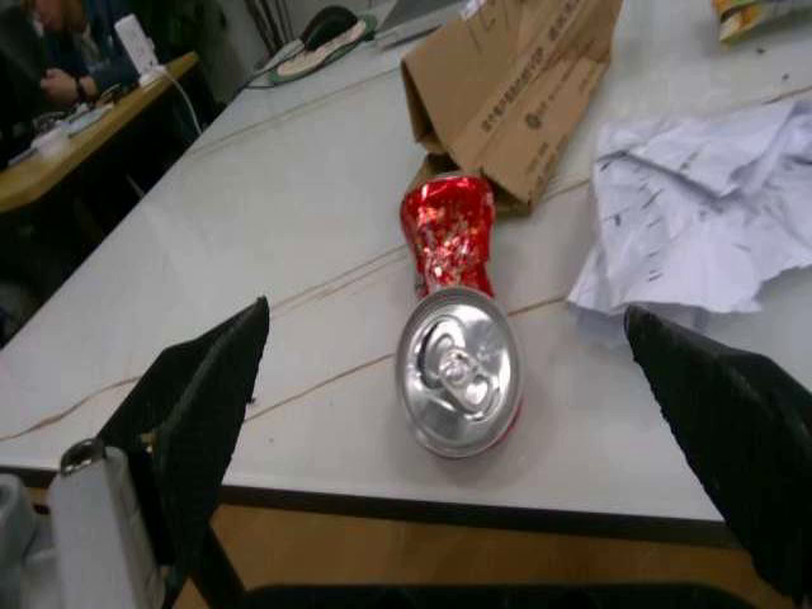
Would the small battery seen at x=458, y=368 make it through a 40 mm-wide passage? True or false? false
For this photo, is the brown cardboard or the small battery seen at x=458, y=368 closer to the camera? That's the small battery.
